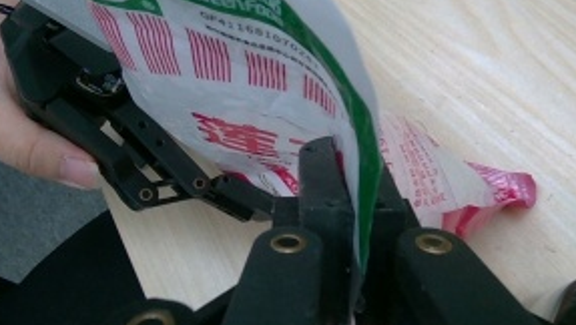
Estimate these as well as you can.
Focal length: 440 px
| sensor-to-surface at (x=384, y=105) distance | 24.7 cm |
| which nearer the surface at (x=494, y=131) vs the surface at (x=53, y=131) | The surface at (x=53, y=131) |
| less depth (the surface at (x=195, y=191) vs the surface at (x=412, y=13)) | The surface at (x=195, y=191) |
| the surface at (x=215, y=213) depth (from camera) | 25.3 cm |
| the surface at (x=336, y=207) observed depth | 8.1 cm |
